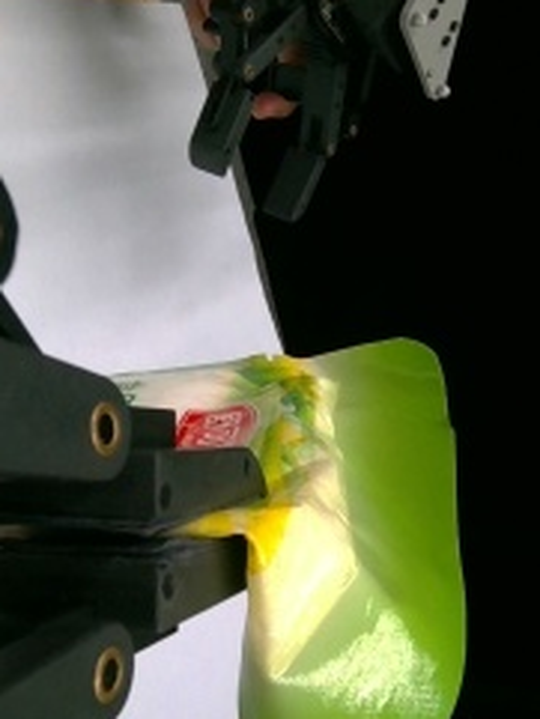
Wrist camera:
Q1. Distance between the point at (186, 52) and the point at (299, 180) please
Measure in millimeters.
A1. From the point at (186, 52) to the point at (299, 180) it is 161 millimeters.

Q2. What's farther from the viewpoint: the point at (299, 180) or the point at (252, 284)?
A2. Comparing the point at (299, 180) with the point at (252, 284), the object at greater depth is the point at (252, 284).

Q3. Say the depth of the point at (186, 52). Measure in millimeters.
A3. From the viewpoint of this photo, the point at (186, 52) is 512 millimeters away.

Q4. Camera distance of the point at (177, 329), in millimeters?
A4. The z-distance from the camera to the point at (177, 329) is 466 millimeters.

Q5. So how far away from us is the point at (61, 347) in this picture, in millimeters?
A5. Along the camera's viewing axis, the point at (61, 347) is 387 millimeters out.

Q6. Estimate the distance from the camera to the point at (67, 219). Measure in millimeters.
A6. The distance from the camera to the point at (67, 219) is 404 millimeters.

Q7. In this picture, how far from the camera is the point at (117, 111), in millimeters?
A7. The point at (117, 111) appears at a camera distance of 448 millimeters.

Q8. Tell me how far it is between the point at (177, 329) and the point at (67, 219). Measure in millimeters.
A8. The direct distance between the point at (177, 329) and the point at (67, 219) works out to 105 millimeters.

